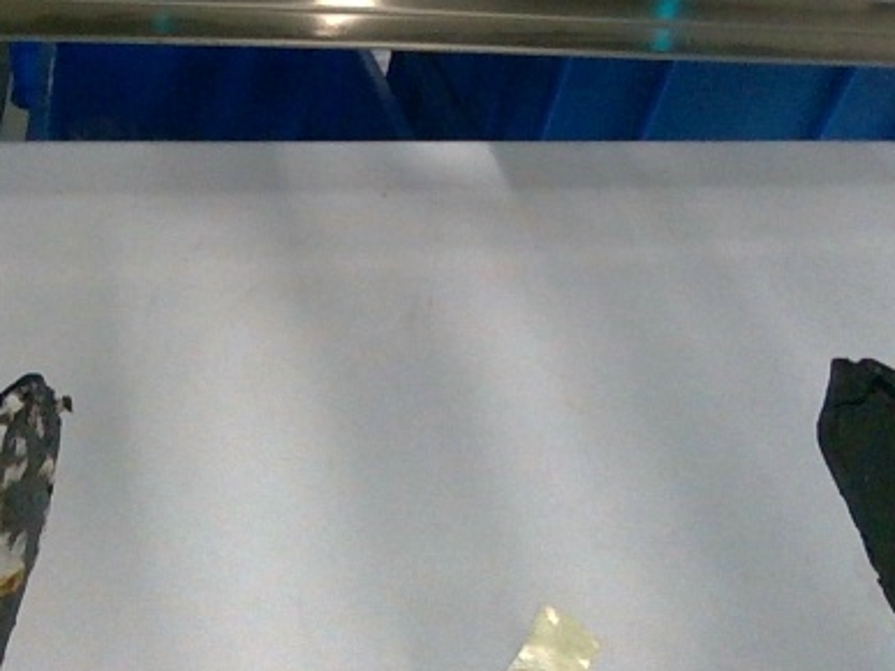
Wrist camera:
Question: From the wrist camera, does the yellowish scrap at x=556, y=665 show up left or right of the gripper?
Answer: Right

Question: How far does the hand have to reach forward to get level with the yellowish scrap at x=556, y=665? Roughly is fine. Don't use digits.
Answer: Ten centimetres

